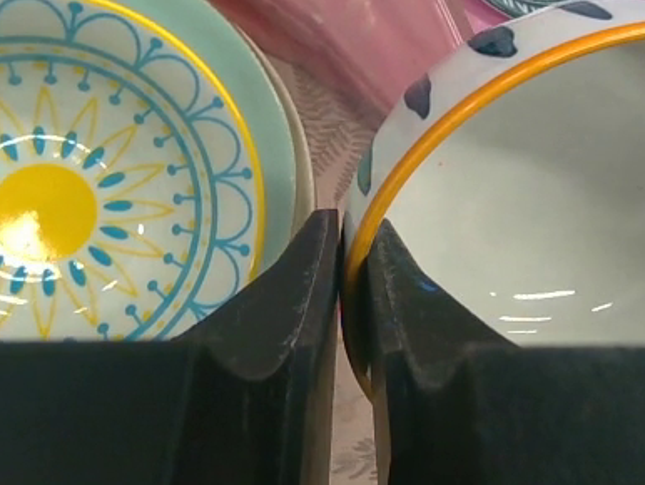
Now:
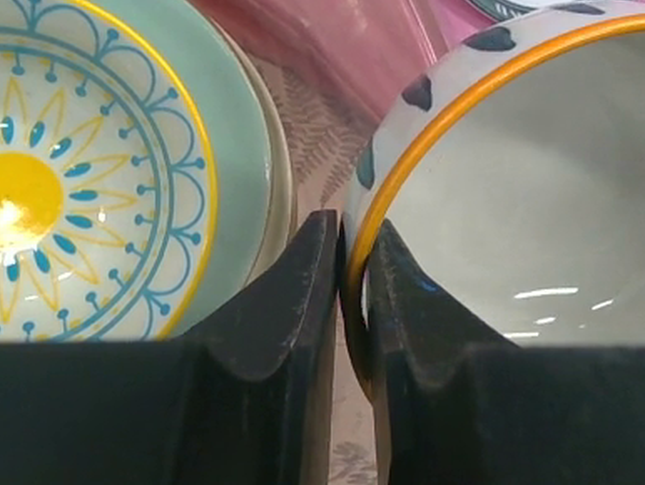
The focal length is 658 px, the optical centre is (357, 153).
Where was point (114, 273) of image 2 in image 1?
[153, 285]
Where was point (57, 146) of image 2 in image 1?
[90, 156]
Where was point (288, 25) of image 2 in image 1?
[301, 22]
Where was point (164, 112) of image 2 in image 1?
[207, 122]
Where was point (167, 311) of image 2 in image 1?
hidden
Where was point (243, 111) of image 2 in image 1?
[265, 112]
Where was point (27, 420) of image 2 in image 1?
on the gripper
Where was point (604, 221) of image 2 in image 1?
out of view
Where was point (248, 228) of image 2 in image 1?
[274, 231]
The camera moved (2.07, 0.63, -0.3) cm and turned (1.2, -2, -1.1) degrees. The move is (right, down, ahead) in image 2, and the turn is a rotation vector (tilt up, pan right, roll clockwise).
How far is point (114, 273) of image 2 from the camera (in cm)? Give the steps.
Same point in image 1: (153, 285)
Lens distortion: small
Without the rotation = (153, 285) rotated by (-1.2, 2, 1.1) degrees = (174, 294)
Parallax in x = 174 − 114 = 60 px
Pixels from centre = 174 − 357 = -183 px
Depth = (focal length × move right − pixels from centre × move ahead) / parallax = (658 × 2.07 − (-183) × (-0.3)) / 60 = (1362.06 − 54.9) / 60 = 1307.16 / 60 = 21.8 cm
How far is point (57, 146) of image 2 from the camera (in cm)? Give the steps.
Same point in image 1: (90, 156)
Lens distortion: small
Without the rotation = (90, 156) rotated by (-1.2, 2, 1.1) degrees = (116, 165)
Parallax in x = 116 − 57 = 59 px
Pixels from centre = 116 − 357 = -241 px
Depth = (focal length × move right − pixels from centre × move ahead) / parallax = (658 × 2.07 − (-241) × (-0.3)) / 59 = (1362.06 − 72.3) / 59 = 1289.76 / 59 = 21.9 cm
